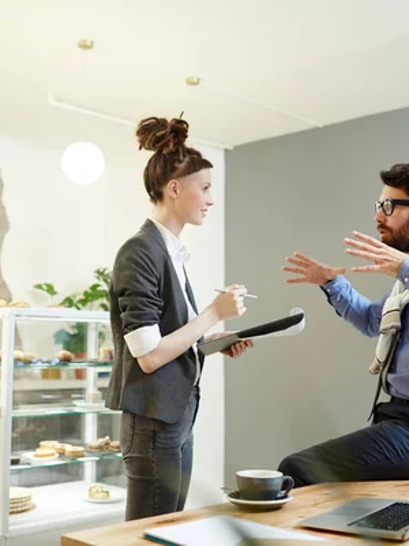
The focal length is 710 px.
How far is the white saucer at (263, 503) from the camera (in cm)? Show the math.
Opposite edges: (226, 496), (291, 500)
Actual size ≈ 10.7 cm
Size in pixels = sqrt((291 - 226)^2 + (500 - 496)^2) = 65 px
Distance from the camera = focal length * actual size / size in pixels = 710 * 10.7 / 65 = 116.9 cm
